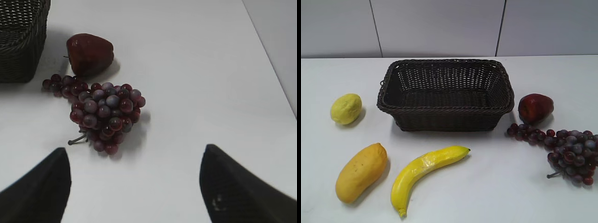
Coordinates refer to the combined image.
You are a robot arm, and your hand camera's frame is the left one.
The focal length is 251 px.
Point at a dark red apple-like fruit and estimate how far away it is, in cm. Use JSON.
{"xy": [90, 53], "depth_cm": 43.4}
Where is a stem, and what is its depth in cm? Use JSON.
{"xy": [77, 140], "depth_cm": 38.7}
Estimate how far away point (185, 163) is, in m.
0.360
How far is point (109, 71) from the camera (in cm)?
48.4
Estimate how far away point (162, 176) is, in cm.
35.1
